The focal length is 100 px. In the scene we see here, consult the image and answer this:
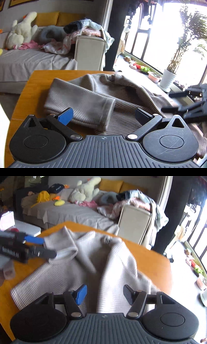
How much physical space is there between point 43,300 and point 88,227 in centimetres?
44.2

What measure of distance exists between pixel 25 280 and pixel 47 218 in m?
1.311

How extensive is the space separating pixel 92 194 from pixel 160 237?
1.115 meters

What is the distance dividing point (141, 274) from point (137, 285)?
48 mm

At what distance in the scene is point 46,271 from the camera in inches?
7.92

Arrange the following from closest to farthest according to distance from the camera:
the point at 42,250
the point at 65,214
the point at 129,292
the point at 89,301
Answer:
1. the point at 129,292
2. the point at 42,250
3. the point at 89,301
4. the point at 65,214

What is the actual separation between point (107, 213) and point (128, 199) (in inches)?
10.85

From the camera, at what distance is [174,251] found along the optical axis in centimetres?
188.1

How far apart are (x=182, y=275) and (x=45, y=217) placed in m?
2.333

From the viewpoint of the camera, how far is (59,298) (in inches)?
3.24

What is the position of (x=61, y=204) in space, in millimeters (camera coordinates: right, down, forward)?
(-641, -886, 1154)

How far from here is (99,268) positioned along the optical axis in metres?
0.241

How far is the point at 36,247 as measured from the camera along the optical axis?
0.431 ft

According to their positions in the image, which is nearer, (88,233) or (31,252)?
(31,252)

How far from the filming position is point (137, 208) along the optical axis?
0.644 m

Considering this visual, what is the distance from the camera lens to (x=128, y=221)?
0.708 metres

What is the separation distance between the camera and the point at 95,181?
1.100 meters

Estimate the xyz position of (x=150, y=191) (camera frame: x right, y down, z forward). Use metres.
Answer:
(0.688, -1.069, 1.020)

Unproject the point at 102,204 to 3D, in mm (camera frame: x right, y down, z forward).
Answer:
(-32, -819, 1153)

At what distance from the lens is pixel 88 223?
860 mm

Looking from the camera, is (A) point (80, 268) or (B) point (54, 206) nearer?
(A) point (80, 268)

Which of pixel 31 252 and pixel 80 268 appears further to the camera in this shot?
pixel 80 268

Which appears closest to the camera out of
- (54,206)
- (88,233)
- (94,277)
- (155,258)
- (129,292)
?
(129,292)
